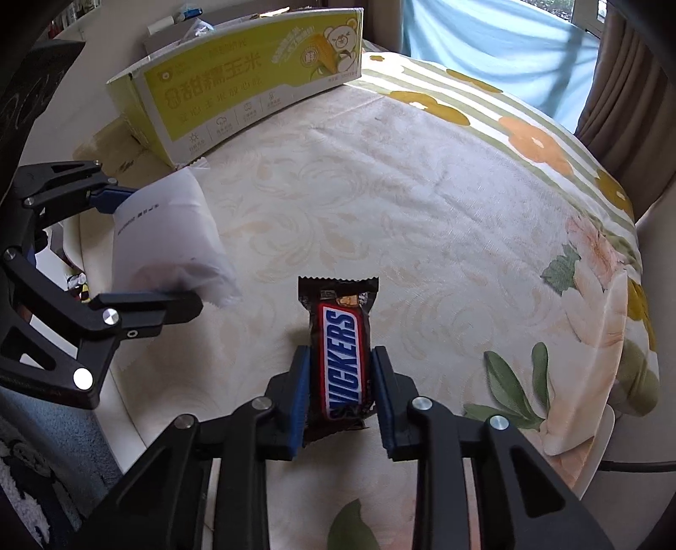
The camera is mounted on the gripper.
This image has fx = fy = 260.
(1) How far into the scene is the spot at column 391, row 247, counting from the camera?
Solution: 15 centimeters.
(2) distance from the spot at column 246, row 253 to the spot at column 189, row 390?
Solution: 9 centimeters.
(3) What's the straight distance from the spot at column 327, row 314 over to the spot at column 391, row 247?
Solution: 6 centimeters.
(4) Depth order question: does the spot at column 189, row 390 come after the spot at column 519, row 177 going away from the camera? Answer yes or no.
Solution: No.
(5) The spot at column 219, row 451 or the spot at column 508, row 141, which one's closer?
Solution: The spot at column 219, row 451.
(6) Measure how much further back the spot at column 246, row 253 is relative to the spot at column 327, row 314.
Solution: 4 centimeters.
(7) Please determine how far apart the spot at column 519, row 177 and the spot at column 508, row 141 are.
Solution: 8 centimeters.
